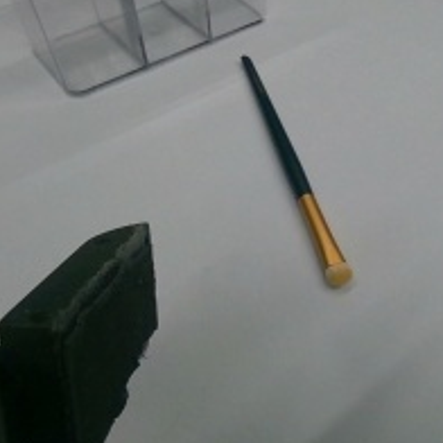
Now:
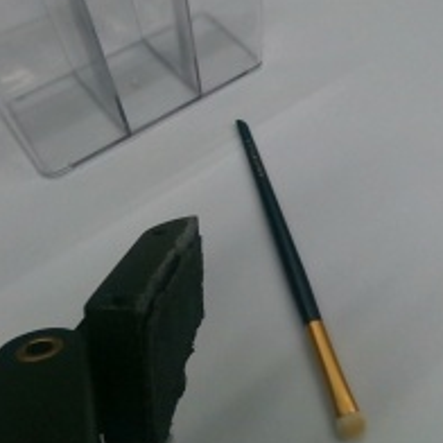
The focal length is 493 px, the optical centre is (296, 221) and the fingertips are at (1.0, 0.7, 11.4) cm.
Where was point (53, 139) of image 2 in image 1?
[80, 69]
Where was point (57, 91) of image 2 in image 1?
[87, 36]
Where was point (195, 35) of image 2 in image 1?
out of view
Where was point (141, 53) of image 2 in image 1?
[160, 10]
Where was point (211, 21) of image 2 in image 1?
out of view
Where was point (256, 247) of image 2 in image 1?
[255, 148]
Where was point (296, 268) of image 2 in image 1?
[291, 159]
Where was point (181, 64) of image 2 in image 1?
[195, 18]
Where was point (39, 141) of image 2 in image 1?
[68, 71]
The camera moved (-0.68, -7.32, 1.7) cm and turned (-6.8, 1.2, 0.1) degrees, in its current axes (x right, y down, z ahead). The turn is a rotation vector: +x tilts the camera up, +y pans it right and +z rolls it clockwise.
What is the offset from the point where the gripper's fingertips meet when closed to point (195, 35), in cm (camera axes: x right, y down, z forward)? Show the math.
Same point in image 1: out of view, so can't triangulate
Depth ≈ 21.8 cm
Right of the camera = (x - centre x) · depth / focal length = (195 - 296) · 21.8 / 493 = -4.5 cm
Down from the camera = (y - centre y) · depth / focal length = (35 - 221) · 21.8 / 493 = -8.2 cm
Offset = (right, down, depth) - fingertips = (-4.5, -8.2, 21.8) - (1.0, 0.7, 11.4) = (-5.5, -8.9, 10.4) cm
Between the fingers? no
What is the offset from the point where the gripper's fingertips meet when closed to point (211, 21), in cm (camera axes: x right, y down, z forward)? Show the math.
Same point in image 1: out of view, so can't triangulate
Depth ≈ 21.8 cm
Right of the camera = (x - centre x) · depth / focal length = (211 - 296) · 21.8 / 493 = -3.8 cm
Down from the camera = (y - centre y) · depth / focal length = (21 - 221) · 21.8 / 493 = -8.8 cm
Offset = (right, down, depth) - fingertips = (-3.8, -8.8, 21.8) - (1.0, 0.7, 11.4) = (-4.8, -9.5, 10.4) cm
Between the fingers? no
